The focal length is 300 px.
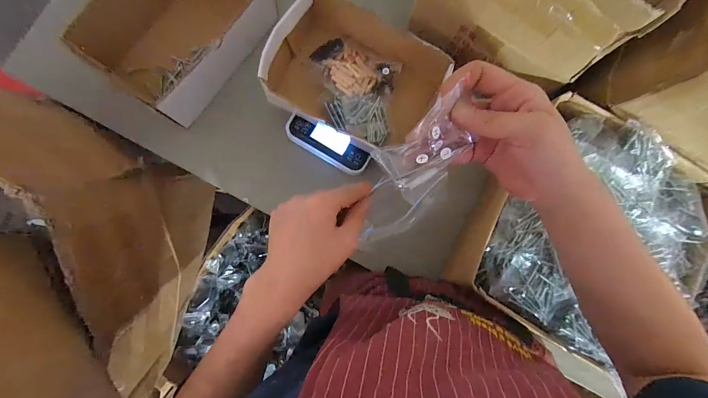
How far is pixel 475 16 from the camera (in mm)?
389

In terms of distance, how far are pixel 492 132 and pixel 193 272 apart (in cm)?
59.4

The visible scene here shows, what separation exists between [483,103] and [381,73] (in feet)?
0.790

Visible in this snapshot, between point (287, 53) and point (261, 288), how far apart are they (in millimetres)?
349

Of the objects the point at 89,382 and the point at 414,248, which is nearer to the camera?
the point at 89,382

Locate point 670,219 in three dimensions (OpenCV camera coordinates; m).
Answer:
(0.425, 0.028, 0.402)

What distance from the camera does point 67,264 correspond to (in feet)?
0.986

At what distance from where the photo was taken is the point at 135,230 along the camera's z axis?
0.412 meters

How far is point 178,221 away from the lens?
52.3cm

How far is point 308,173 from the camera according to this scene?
1.690 feet

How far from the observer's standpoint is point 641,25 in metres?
0.305

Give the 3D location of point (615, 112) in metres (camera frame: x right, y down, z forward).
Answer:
(0.357, -0.118, 0.408)

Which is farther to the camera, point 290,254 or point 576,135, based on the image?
point 576,135

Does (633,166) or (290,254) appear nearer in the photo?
(290,254)

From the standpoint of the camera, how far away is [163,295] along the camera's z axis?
0.448m

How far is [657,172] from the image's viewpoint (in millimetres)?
401

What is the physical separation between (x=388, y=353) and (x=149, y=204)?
0.427 meters

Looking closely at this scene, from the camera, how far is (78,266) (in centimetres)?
31.0

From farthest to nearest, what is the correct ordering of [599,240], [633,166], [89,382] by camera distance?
[633,166], [89,382], [599,240]

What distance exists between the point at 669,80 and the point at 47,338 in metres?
0.717

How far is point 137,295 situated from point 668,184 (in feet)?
2.364

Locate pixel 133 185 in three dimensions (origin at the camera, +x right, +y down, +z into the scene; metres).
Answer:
(-0.327, -0.020, 0.443)

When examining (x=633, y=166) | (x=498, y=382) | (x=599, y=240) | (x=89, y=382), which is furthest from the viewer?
(x=633, y=166)
